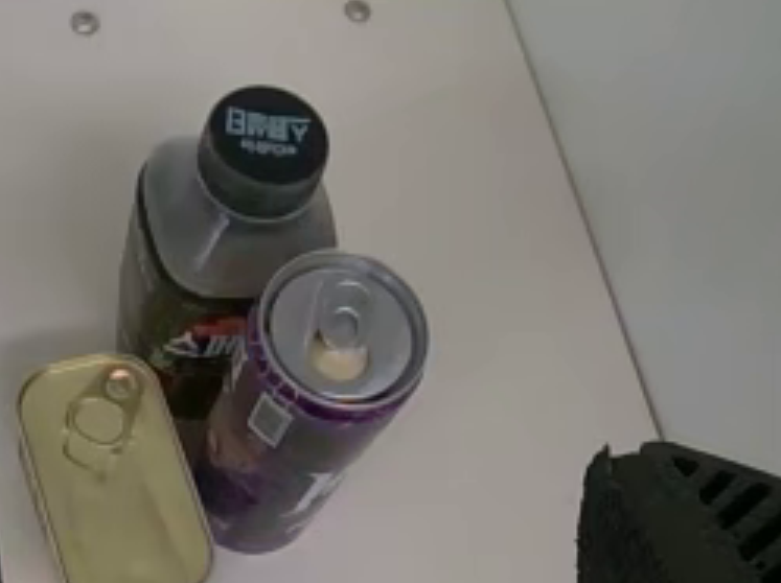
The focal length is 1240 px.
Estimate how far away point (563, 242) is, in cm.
60.0
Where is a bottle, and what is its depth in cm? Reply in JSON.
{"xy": [230, 202], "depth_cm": 39.3}
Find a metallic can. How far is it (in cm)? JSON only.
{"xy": [98, 437], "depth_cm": 46.4}
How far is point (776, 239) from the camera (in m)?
0.482
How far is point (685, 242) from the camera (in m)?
0.536
